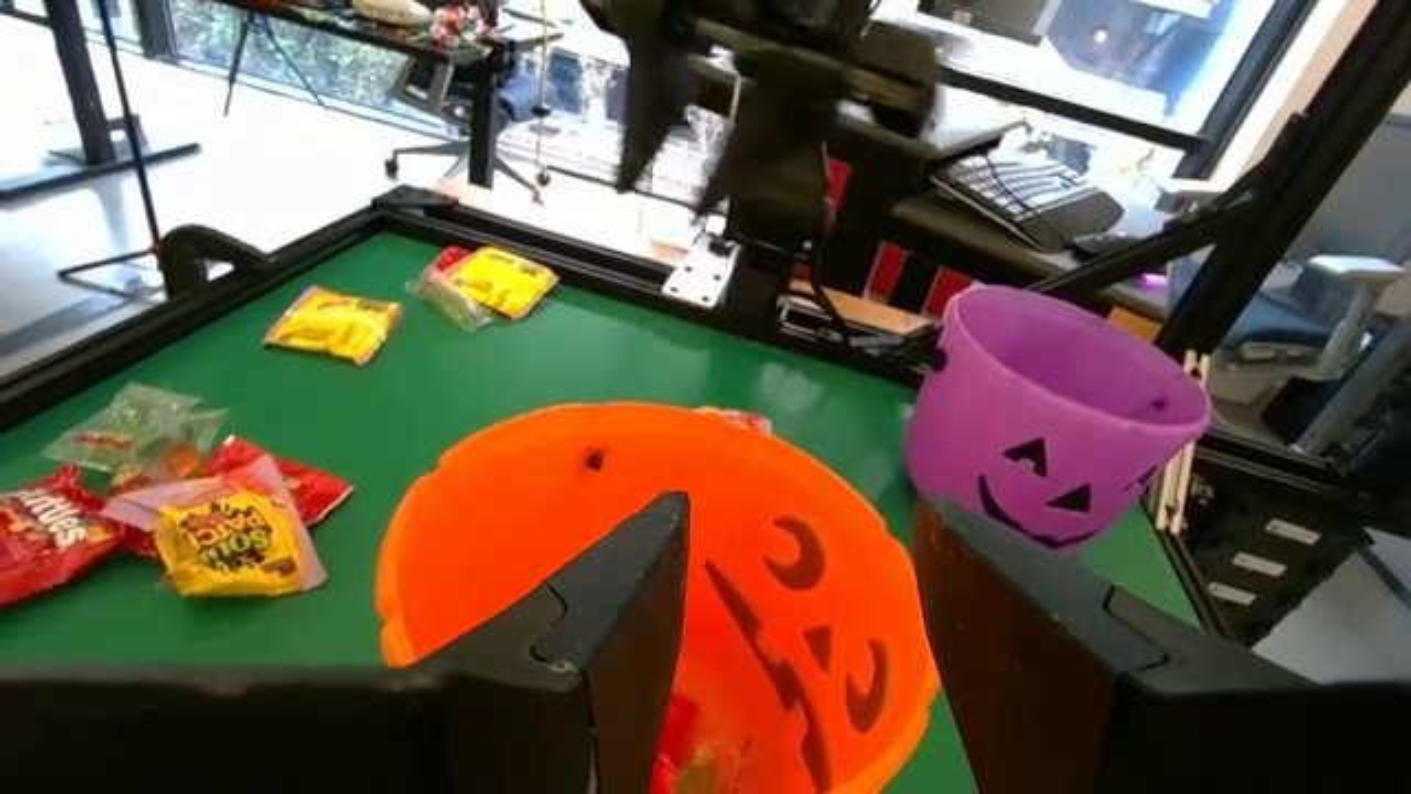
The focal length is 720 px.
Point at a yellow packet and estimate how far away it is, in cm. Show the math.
Position in the image: (336, 323)
Opposite edges: (286, 313), (387, 336)
Span in the image = sqrt((387 - 286)^2 + (336 - 313)^2) = 104 px
Actual span: about 7.6 cm
Depth = focal length * actual span / span in the image = 720 * 7.6 / 104 = 52.6 cm
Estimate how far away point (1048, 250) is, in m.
0.89
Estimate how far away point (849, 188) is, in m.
0.98
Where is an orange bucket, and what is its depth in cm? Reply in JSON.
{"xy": [805, 671], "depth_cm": 29.7}
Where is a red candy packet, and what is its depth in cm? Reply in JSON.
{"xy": [56, 532], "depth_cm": 32.1}
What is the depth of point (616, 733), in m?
0.07
